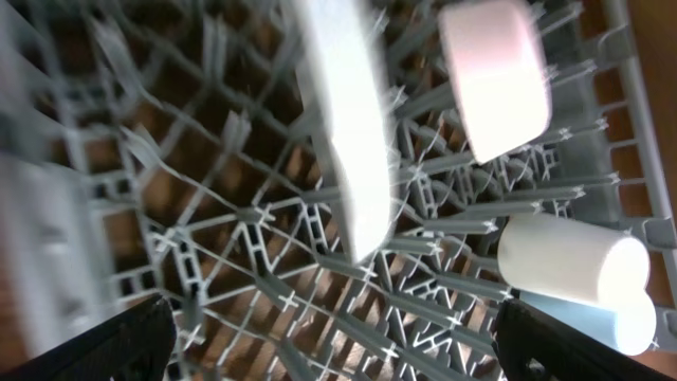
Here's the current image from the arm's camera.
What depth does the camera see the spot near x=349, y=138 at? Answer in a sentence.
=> The distance from the camera to the spot near x=349, y=138 comes out to 137 millimetres.
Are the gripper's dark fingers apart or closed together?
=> The gripper is open, with its two dark fingers well apart.
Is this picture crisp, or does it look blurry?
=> It looks blurry, especially toward the left side and the top.
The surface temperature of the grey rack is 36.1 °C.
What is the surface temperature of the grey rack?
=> The grey rack's surface temperature is 36.1 °C.
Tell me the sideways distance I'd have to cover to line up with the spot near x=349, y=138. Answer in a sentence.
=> Measured left/right from the fingertips, the spot near x=349, y=138 sits 5 millimetres right.
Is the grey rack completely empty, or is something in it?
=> It isn't empty, as there are several pale objects in it.
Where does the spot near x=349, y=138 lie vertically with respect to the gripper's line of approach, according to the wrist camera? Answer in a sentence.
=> Looking through the wrist camera, the vertical separation between the gripper's forward line and the spot near x=349, y=138 is 33 millimetres up.
